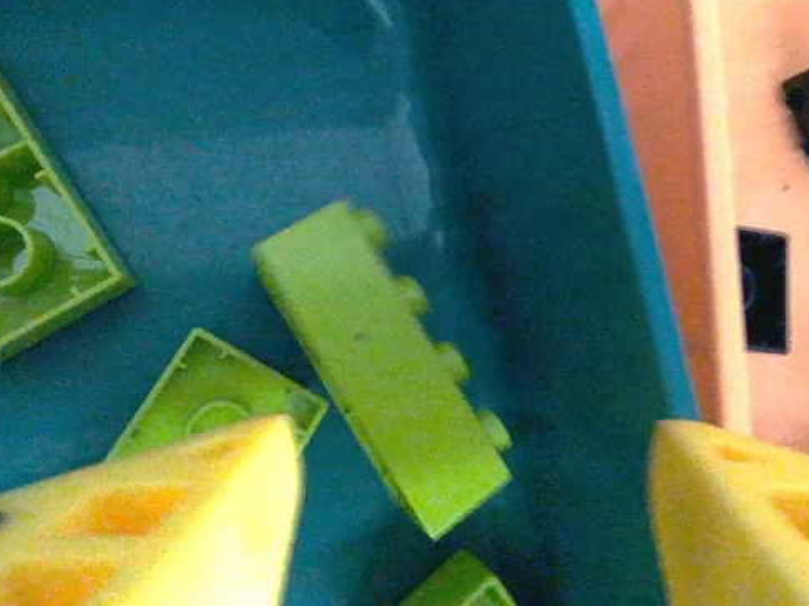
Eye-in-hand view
Query: Looking down the gripper's axis, how far ahead of the tips is the lime green lego at (384, 366)? Tell me briefly.
Result: 1.2 in or so.
Query: Should the TCP slide left or right to align with the lime green lego at (384, 366)? Tell me briefly.
Result: Should be left.
